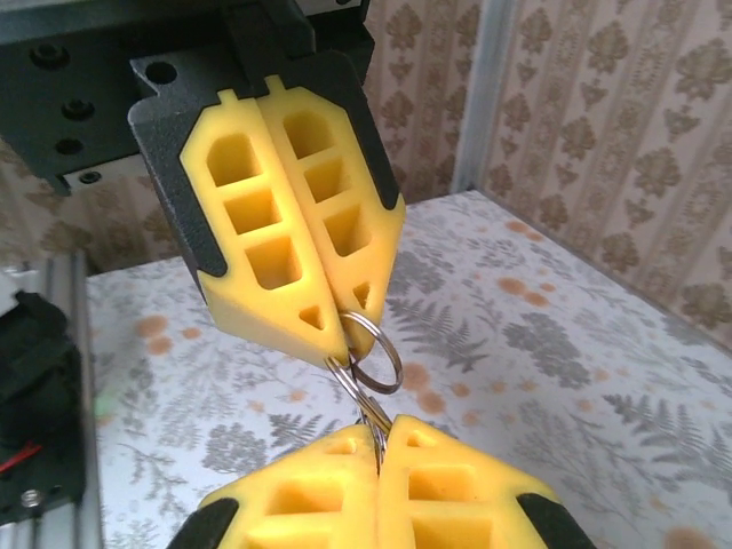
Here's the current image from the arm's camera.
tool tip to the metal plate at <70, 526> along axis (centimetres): 17.7
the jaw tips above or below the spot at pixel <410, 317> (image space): below
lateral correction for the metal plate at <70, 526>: left
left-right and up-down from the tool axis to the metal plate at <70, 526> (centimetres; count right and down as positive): (-24.9, 27.4)
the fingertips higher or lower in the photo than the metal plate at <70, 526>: higher
